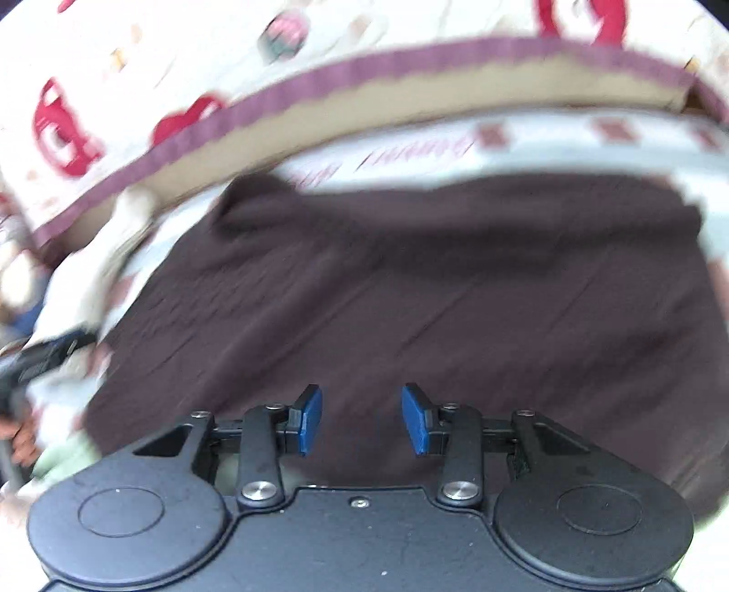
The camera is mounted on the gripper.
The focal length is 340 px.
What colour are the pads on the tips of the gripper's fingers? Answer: The pads on the fingertips are blue.
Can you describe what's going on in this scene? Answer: A dark piece of knitted-looking clothing is spread out on a patterned bedsheet, with white fabric printed with red shapes and edged in purple behind it. A black gripper reaches in from the bottom, and part of a hand beside another black device shows at the left edge.
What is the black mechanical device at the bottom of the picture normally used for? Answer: Gripping and picking up objects
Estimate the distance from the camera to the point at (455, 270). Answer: 26.0 centimeters
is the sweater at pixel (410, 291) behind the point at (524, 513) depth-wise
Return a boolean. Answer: True
